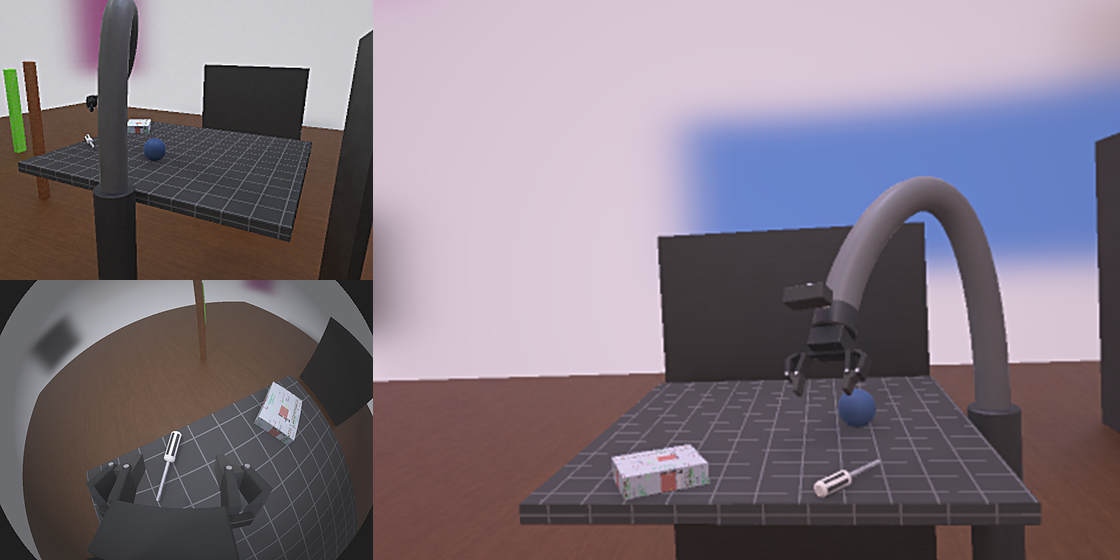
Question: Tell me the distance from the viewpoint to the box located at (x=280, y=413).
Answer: 0.212 m

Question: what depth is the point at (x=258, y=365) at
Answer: 1.348 m

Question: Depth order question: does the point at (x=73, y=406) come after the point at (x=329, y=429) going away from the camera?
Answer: Yes

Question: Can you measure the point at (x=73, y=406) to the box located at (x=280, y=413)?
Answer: 2.417 m

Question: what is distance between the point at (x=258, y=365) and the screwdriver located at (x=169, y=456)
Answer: 1.660 m

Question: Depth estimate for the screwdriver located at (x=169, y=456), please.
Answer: 0.216 m

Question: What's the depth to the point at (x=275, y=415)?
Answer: 0.213 m

